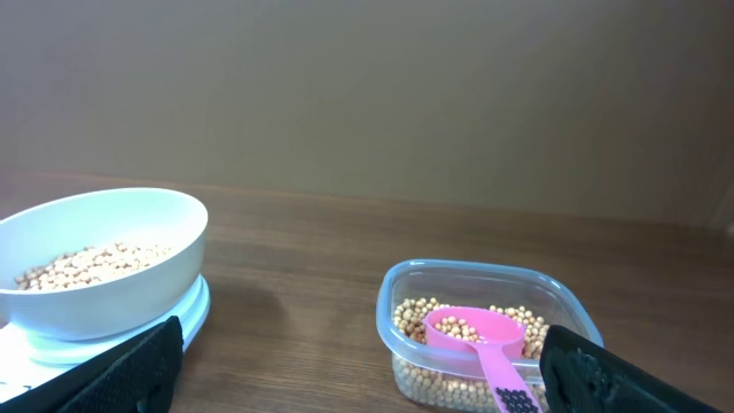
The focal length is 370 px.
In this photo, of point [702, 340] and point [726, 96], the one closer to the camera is point [702, 340].
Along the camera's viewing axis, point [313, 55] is 54.8 cm out.
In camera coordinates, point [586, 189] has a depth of 59.7 cm.
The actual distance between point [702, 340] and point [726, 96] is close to 36.9 cm.
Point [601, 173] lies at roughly 58.4 cm from the camera.
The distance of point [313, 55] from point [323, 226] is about 25.3 cm.
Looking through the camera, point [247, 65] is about 56.4 cm away.
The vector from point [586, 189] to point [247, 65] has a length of 57.0 cm.
